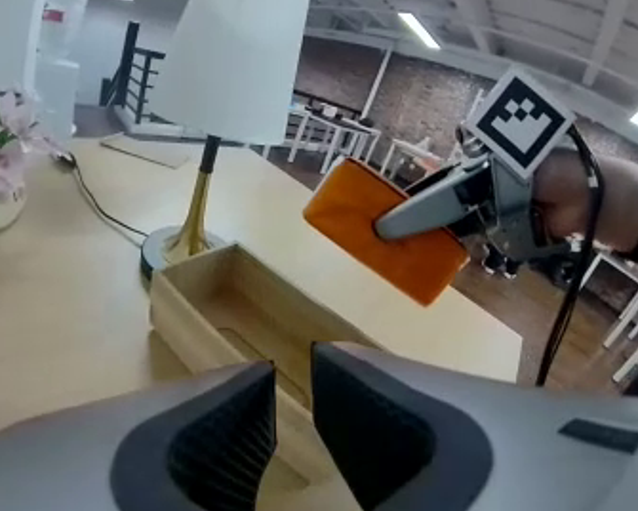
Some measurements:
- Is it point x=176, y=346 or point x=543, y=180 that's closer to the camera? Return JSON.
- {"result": "point x=543, y=180"}
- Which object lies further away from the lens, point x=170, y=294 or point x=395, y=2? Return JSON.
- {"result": "point x=395, y=2"}
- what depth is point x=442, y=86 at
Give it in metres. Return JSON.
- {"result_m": 4.331}
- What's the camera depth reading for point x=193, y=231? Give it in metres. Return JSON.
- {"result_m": 0.351}
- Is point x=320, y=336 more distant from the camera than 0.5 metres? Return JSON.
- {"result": false}
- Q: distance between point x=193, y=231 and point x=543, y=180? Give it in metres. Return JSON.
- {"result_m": 0.374}
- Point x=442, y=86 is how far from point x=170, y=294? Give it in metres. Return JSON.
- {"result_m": 5.550}
